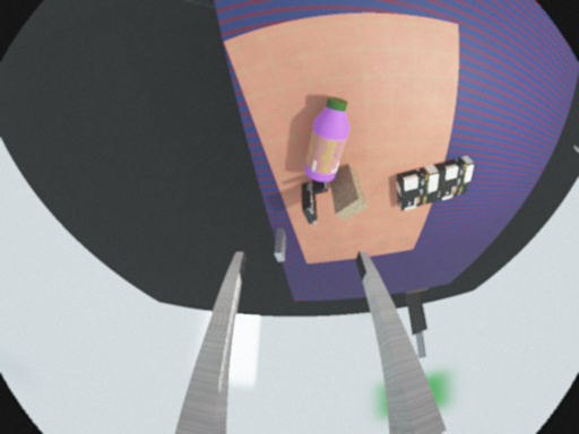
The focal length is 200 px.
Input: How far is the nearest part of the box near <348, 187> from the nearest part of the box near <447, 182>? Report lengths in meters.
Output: 0.087
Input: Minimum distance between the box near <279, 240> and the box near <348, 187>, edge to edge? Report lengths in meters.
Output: 0.187
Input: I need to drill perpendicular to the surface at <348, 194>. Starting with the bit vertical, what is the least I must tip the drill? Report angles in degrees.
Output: 90
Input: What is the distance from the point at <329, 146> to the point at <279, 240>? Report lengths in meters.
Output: 0.280
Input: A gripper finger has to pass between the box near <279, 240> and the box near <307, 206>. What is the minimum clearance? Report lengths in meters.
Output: 0.121
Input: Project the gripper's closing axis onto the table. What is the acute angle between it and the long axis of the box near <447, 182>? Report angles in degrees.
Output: 25
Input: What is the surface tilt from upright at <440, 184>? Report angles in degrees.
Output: 90
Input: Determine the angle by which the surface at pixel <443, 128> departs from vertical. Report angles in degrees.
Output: 90
